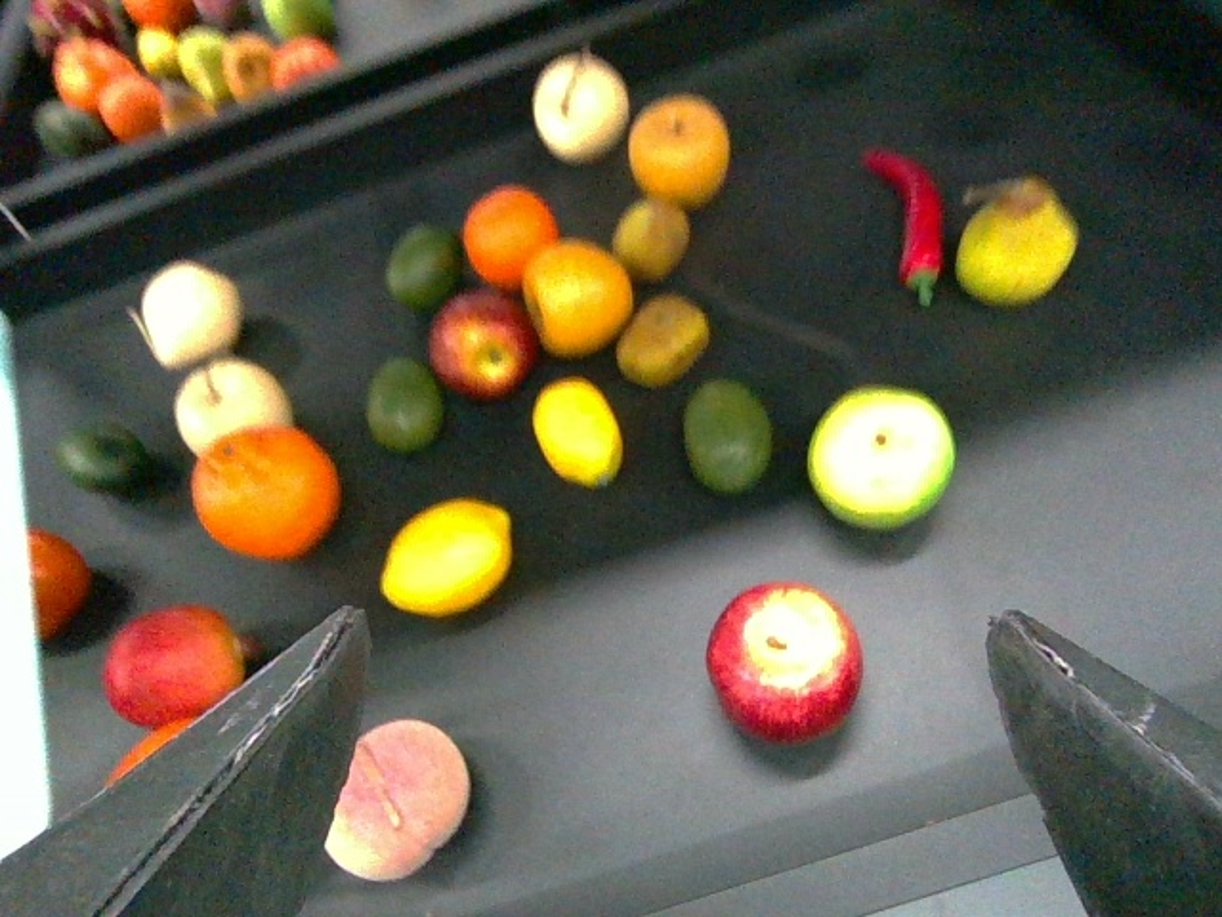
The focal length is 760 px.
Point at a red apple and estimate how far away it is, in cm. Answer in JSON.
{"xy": [783, 660], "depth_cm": 40.8}
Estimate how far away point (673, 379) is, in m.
0.603
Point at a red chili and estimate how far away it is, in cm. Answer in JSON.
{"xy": [923, 214], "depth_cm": 61.4}
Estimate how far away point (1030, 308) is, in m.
0.574
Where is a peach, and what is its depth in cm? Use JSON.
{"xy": [396, 799], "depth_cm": 41.7}
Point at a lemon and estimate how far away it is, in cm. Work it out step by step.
Pixel: (577, 430)
Edges: (555, 380), (600, 486)
Size in pixels = √((600 − 555)² + (486 − 380)²) = 115 px
True size ≈ 8.8 cm
Distance = focal length × true size / size in pixels = 760 × 8.8 / 115 = 58.2 cm
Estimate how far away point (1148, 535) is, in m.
0.465
